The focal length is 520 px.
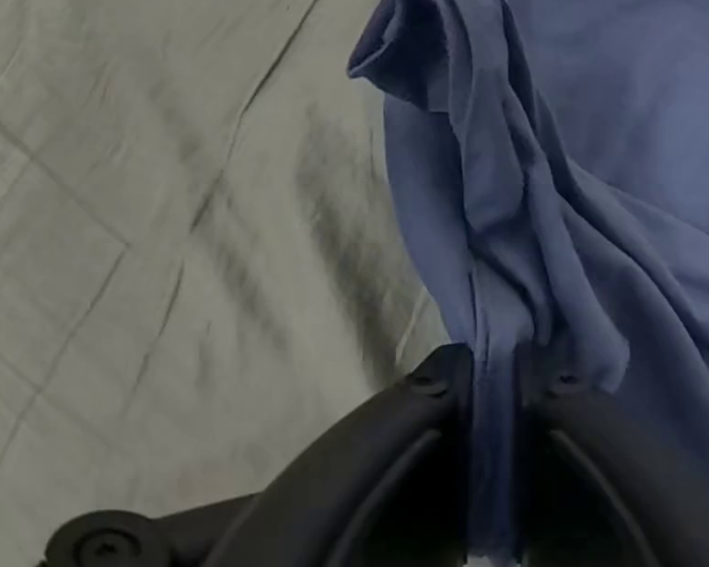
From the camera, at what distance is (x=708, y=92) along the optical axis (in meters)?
0.202

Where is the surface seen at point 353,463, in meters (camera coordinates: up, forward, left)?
(-0.028, 0.079, 0.001)

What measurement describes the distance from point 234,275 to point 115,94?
0.109 meters

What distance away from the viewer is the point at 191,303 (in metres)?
0.199

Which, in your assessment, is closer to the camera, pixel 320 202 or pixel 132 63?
pixel 320 202

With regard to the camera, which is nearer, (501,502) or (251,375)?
(501,502)

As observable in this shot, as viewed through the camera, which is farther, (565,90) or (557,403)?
(565,90)

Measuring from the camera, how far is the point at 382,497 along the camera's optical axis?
0.245ft

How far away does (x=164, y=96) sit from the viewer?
0.738ft

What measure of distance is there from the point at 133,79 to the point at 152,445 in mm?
159

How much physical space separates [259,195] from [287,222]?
1.7 centimetres

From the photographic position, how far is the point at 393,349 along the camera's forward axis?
0.623 ft

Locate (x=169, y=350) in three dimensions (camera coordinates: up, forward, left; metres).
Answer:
(-0.027, 0.194, 0.069)

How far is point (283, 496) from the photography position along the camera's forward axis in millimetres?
74

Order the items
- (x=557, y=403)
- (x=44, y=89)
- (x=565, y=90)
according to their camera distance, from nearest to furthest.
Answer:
(x=557, y=403) < (x=565, y=90) < (x=44, y=89)

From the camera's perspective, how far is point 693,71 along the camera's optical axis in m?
0.205

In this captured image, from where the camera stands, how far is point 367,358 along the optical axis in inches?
7.47

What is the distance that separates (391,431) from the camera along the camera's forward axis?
8.6cm

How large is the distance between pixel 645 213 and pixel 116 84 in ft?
0.804

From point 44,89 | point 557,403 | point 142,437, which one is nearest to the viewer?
point 557,403

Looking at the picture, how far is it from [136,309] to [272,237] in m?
0.061

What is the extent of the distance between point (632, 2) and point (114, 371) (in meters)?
0.300

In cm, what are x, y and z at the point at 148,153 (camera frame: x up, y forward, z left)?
(5.0, 21.7, 9.1)
